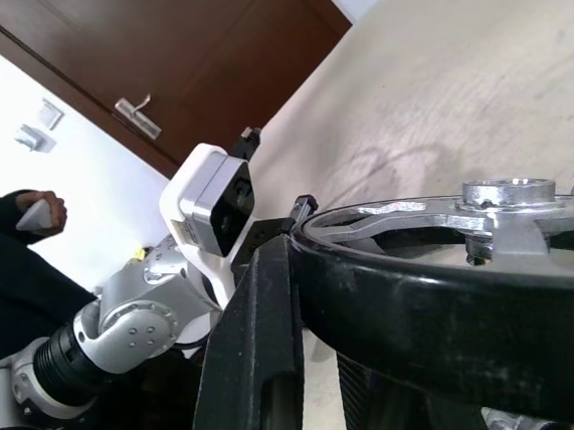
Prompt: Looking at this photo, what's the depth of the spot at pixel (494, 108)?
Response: 11.3 in

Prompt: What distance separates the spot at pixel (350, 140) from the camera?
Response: 17.4 in

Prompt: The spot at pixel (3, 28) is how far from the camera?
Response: 46.0 in

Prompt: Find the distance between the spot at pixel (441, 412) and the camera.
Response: 2.4 in

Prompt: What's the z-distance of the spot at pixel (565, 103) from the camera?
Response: 9.4 in

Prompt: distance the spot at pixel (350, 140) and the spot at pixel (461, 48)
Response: 5.4 in

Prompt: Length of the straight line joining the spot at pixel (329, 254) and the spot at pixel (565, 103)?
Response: 9.6 in

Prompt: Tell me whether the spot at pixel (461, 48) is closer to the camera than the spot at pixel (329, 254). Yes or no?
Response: no

